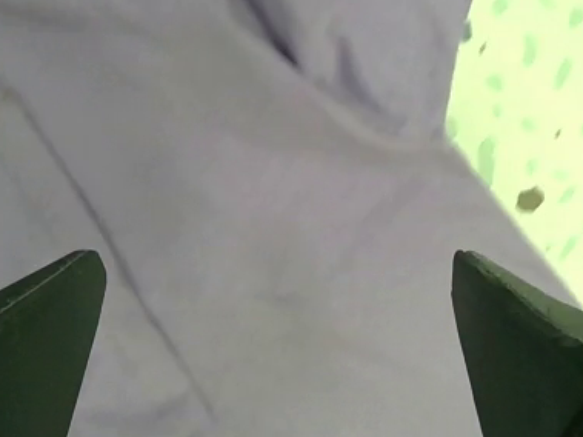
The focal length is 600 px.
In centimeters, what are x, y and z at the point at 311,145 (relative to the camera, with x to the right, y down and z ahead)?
(1.0, -3.6, 29.5)

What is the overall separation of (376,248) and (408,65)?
0.319 ft

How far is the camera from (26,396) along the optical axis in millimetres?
111

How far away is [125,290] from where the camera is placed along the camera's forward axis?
0.283 meters

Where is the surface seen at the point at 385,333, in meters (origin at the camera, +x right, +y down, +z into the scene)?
(0.051, 0.062, 0.332)

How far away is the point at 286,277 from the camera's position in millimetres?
307

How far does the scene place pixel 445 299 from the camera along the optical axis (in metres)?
0.340

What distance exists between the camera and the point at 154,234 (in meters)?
0.282

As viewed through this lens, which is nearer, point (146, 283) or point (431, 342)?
point (146, 283)

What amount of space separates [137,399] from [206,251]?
7.8 centimetres

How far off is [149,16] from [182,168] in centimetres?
7.0

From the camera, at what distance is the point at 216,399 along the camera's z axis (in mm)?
309

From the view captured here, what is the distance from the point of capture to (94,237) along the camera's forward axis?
0.897 feet

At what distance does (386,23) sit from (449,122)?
2.50 inches

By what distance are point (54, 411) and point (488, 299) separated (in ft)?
0.292

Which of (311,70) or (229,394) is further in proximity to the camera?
(229,394)

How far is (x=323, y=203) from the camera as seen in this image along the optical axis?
304mm

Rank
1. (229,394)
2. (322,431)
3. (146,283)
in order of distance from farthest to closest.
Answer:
1. (322,431)
2. (229,394)
3. (146,283)

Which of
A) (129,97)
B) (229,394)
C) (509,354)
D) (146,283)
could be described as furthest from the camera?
(229,394)

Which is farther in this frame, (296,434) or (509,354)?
(296,434)

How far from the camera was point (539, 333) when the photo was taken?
9.5cm

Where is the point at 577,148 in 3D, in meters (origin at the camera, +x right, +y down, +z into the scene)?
(0.170, -0.041, 0.347)

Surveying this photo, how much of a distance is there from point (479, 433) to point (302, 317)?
143 mm
